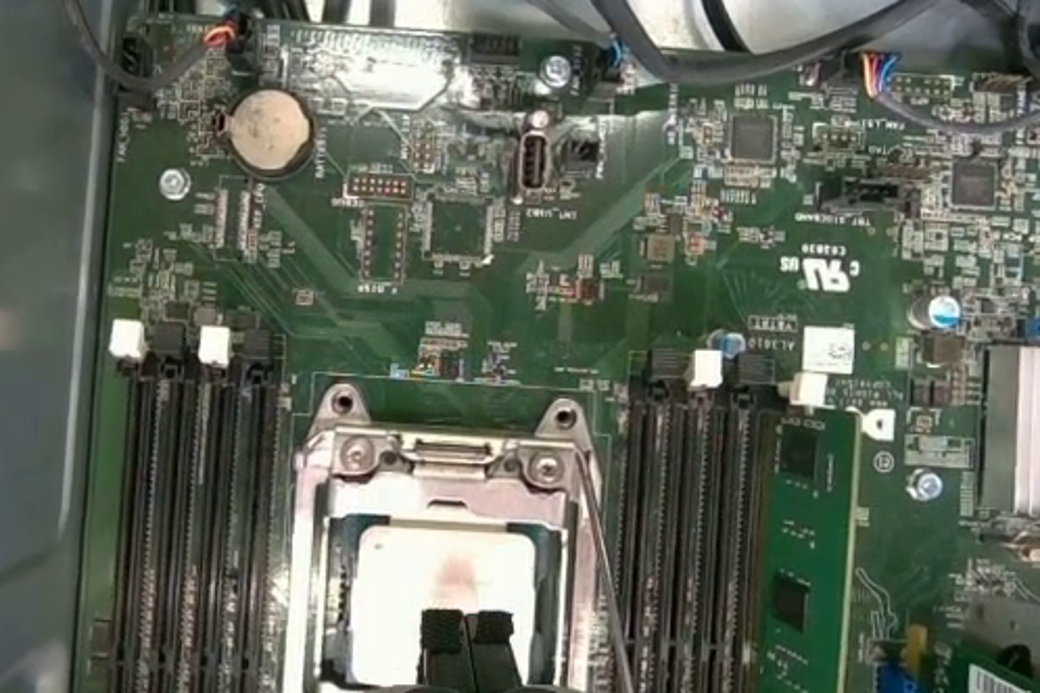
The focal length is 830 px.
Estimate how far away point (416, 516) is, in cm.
20.1
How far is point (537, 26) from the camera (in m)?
0.223
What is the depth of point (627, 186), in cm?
21.1
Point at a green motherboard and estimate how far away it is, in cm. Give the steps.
Position in the image: (767, 276)
Edge pixels: (95, 404), (986, 404)
Size in the image = 986 − 95 = 891 px
Real size ≈ 22.6 cm
Distance = focal length × real size / size in the image = 830 × 22.6 / 891 = 21.1 cm
